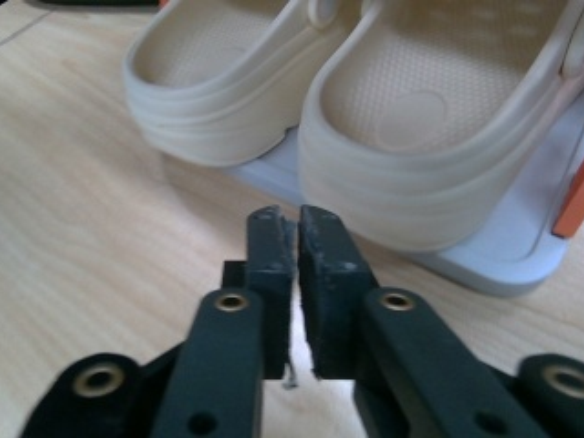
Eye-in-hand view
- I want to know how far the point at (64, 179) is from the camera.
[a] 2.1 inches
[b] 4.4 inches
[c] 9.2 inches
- c
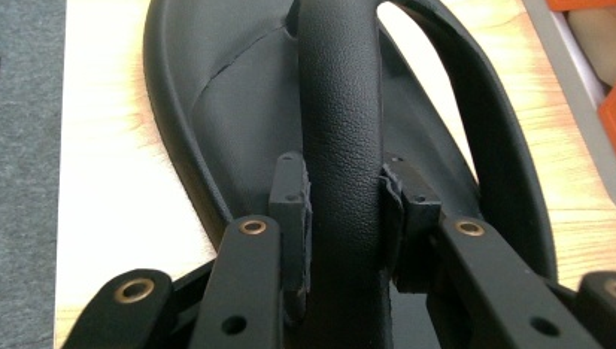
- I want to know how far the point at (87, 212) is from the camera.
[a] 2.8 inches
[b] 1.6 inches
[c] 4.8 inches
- c
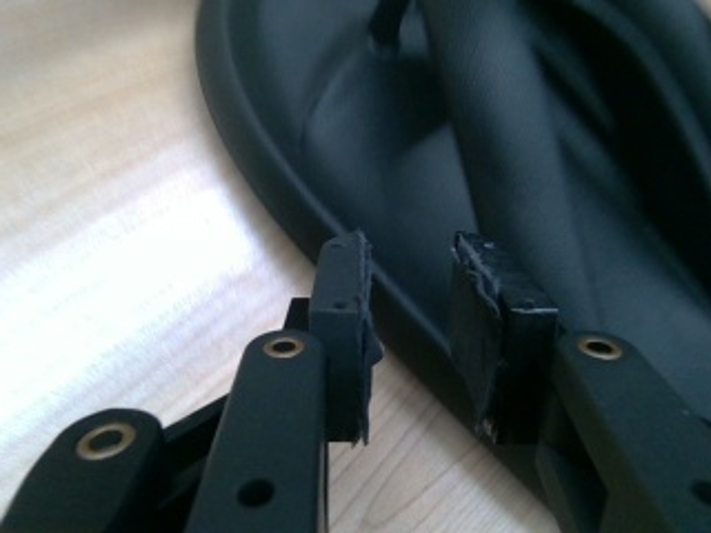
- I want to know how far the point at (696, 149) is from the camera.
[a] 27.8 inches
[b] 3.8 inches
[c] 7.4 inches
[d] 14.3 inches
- c
